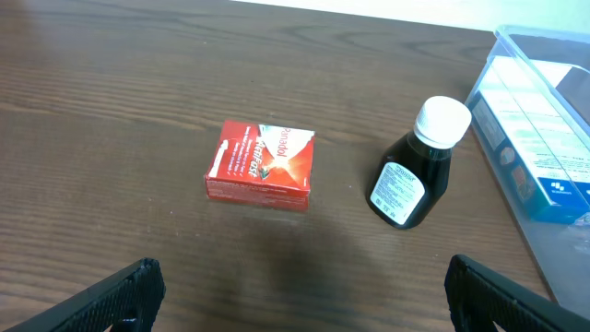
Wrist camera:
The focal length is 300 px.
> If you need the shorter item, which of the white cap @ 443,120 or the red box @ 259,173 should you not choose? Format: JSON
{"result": "the red box"}
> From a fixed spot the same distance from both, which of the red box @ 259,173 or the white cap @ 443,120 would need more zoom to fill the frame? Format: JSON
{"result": "the white cap"}
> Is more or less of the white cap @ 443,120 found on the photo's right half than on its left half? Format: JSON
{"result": "more"}
